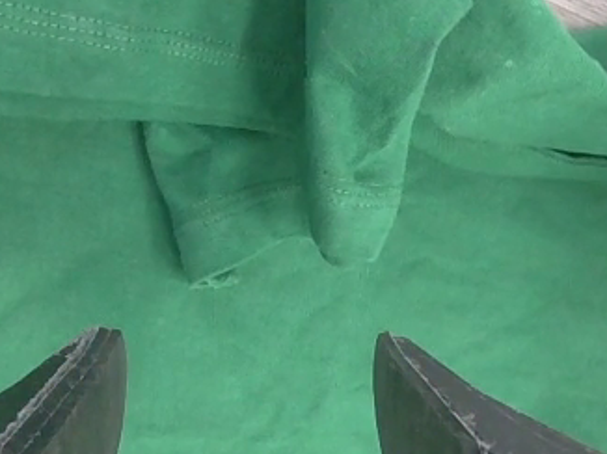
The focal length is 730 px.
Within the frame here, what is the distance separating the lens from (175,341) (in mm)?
252

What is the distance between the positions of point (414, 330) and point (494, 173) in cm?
7.5

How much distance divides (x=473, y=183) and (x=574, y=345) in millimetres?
101

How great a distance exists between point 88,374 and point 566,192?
273 millimetres

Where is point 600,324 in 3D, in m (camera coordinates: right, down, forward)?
(0.143, 0.047, 0.358)

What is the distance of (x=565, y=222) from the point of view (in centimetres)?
34.0

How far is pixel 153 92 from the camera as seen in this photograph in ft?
0.748

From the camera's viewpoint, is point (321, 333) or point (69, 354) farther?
point (321, 333)

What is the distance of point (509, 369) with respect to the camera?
331 millimetres

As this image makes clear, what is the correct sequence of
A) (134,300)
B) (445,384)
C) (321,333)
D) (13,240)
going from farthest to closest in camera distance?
(321,333), (134,300), (13,240), (445,384)

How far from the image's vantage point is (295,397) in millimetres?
277

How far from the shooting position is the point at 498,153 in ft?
1.009

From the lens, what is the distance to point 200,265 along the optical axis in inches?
9.81

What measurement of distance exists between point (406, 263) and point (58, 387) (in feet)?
0.671

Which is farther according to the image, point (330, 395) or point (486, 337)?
point (486, 337)

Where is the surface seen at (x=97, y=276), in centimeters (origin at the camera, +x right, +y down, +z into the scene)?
(-6.8, 1.6, 23.7)

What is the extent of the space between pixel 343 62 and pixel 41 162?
0.331ft

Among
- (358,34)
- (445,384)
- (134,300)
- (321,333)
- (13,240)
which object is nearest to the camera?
(445,384)

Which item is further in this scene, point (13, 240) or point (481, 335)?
point (481, 335)

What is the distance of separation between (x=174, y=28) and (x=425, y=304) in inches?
5.98

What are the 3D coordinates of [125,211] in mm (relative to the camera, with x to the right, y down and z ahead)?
(-59, -5, 240)

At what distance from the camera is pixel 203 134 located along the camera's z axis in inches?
9.67

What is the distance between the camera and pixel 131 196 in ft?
0.789
